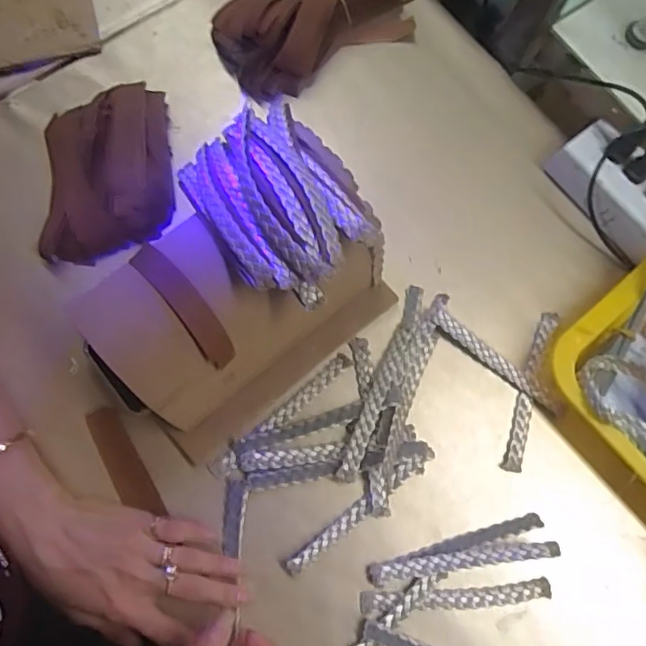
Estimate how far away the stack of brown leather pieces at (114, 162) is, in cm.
47.6
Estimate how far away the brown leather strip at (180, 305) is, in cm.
36.5
